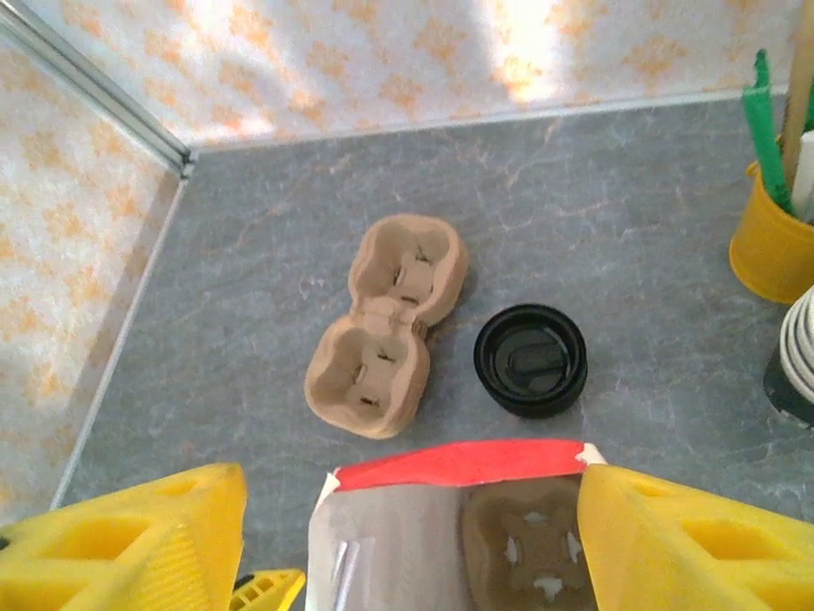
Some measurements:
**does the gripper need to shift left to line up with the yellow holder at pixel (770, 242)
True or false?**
False.

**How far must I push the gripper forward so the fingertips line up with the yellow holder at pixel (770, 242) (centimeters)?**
27.7 centimeters.

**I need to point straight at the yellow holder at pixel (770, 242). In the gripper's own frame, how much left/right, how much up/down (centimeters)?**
26.4 centimeters right / 4.7 centimeters down.

